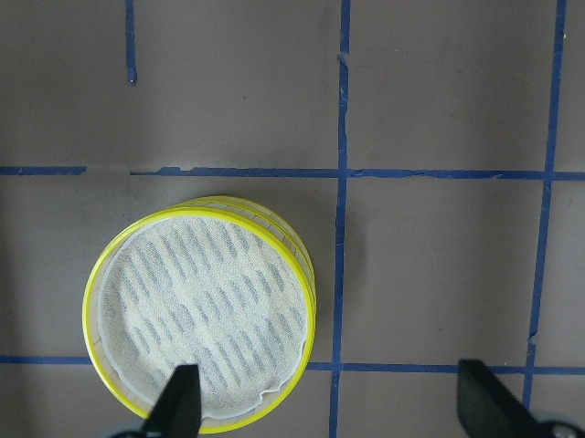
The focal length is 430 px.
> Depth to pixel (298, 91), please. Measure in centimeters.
Looks like 48.0 cm.
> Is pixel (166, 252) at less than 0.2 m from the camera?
no
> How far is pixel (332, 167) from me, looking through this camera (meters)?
That's 0.491 m.
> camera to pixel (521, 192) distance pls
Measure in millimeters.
That's 488 mm.
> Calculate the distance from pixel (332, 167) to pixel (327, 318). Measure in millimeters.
They're about 182 mm apart.
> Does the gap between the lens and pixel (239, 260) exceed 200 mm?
yes
